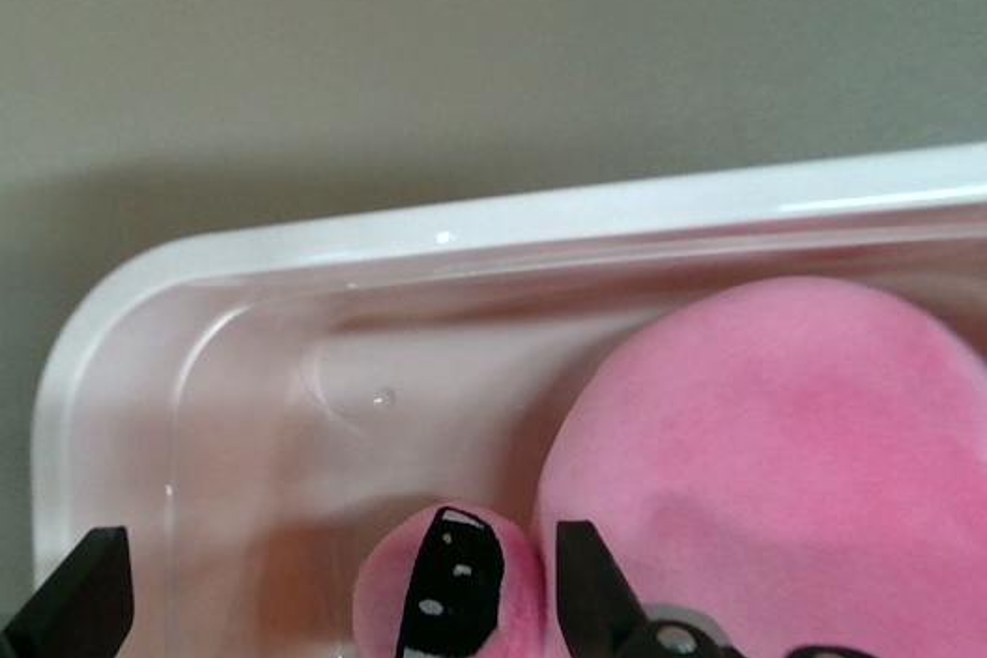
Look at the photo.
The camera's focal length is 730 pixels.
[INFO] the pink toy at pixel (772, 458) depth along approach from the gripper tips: 2.8 cm
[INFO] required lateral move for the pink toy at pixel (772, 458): right
